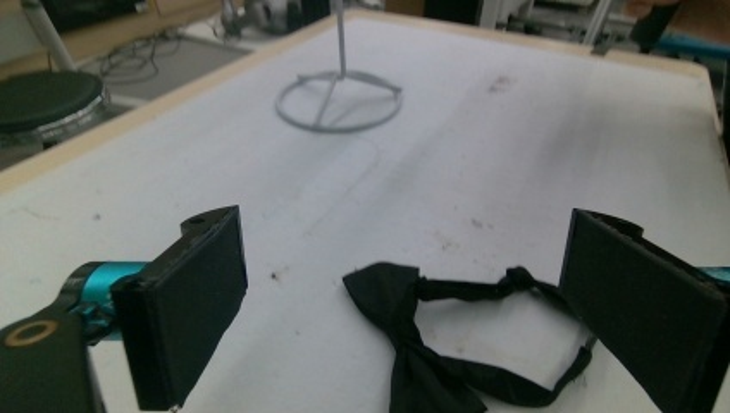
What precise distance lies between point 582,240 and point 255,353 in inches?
6.98

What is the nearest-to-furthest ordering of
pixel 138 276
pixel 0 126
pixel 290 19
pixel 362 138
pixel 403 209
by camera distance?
1. pixel 138 276
2. pixel 403 209
3. pixel 362 138
4. pixel 0 126
5. pixel 290 19

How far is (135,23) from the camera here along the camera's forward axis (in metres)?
2.317

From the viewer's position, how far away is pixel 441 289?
0.684 feet

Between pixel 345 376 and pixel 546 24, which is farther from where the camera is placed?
pixel 546 24

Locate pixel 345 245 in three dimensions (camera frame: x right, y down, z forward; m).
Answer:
(-0.014, 0.027, 0.258)

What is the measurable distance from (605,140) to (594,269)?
34.0 centimetres

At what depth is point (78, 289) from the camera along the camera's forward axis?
0.205ft

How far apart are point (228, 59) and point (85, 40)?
2.792ft

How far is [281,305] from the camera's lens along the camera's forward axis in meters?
0.224

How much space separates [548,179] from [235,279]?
0.956 feet

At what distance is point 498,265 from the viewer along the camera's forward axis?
0.798ft

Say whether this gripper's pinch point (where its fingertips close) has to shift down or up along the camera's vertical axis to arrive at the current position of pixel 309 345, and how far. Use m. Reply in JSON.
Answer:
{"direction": "down", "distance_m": 0.069}

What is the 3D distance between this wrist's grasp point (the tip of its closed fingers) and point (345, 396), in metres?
0.114

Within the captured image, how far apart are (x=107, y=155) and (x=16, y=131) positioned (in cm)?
74.9

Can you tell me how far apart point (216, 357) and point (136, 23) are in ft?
9.213

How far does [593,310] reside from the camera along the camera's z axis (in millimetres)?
75

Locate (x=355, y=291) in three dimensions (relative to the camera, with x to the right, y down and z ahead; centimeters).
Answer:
(-0.6, 5.0, 21.8)

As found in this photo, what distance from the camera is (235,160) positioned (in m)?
0.332

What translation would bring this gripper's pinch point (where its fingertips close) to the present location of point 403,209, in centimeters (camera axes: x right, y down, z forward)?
(2.0, -0.5, 17.0)

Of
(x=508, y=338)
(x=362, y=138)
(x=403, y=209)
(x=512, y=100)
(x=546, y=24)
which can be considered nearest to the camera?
(x=508, y=338)

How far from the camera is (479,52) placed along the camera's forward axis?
1.686 ft

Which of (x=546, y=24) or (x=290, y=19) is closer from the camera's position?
(x=290, y=19)

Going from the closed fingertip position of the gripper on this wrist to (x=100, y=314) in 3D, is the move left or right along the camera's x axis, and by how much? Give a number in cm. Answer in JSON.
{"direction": "left", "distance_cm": 5.3}

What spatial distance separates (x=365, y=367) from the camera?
7.70 inches

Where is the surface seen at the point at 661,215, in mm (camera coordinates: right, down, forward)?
(222, 7, 278)
